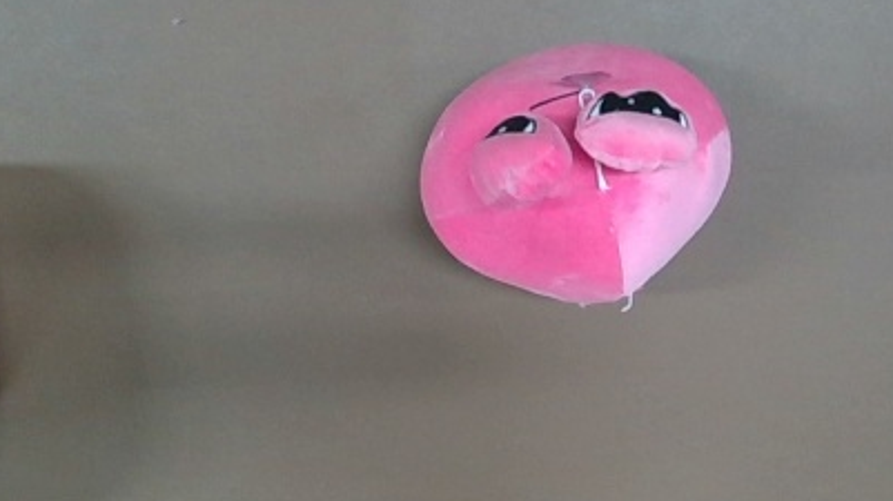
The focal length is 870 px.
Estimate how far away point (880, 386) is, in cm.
61.4
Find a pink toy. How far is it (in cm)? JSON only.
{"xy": [575, 165], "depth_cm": 43.9}
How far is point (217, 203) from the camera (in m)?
0.600
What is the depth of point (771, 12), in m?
0.572
